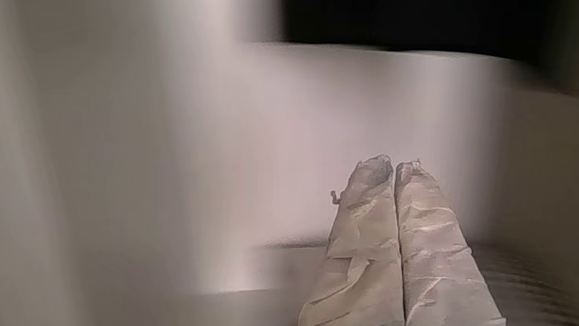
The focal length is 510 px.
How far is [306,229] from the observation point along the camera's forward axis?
2.543 ft

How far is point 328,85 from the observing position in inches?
27.77

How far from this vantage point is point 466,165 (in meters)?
0.74

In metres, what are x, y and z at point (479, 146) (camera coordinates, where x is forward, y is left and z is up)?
(0.729, -0.280, 0.024)

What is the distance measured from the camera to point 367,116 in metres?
0.72

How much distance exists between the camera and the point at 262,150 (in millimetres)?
735

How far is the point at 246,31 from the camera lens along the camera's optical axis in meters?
0.68

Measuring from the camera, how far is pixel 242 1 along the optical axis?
66.7 cm

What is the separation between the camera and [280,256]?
0.79 m

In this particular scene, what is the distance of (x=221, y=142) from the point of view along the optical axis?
2.389 feet

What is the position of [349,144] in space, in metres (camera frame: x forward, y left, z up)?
(0.733, -0.087, 0.026)

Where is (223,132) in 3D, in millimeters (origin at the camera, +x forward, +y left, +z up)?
(725, 89, 42)
